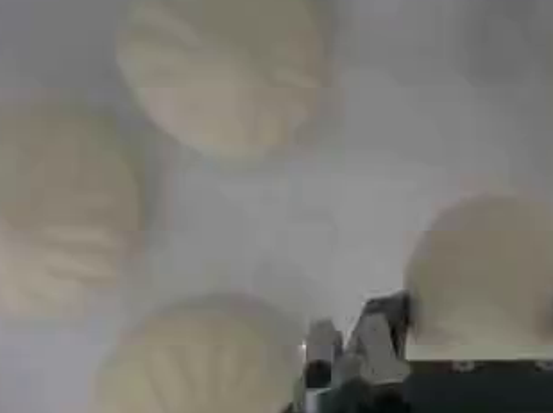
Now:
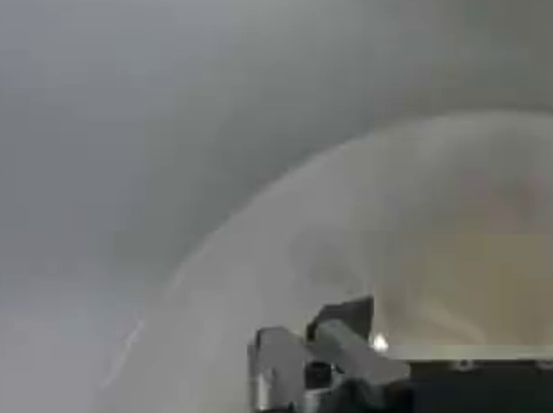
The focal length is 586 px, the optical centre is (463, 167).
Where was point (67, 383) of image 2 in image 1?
out of view
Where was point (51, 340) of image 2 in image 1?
out of view
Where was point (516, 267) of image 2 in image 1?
[260, 26]
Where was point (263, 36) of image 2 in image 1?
out of view
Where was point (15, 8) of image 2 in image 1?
out of view
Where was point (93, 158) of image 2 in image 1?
out of view
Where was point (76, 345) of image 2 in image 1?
out of view
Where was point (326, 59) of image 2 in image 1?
out of view
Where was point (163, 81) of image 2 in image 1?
out of view
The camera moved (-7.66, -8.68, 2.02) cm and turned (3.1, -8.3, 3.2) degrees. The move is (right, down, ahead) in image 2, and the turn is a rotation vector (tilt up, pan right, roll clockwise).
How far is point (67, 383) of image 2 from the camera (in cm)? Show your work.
Same point in image 1: out of view, so can't triangulate
Depth: about 20.8 cm
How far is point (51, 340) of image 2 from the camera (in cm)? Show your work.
Same point in image 1: out of view, so can't triangulate
Depth: about 20.6 cm
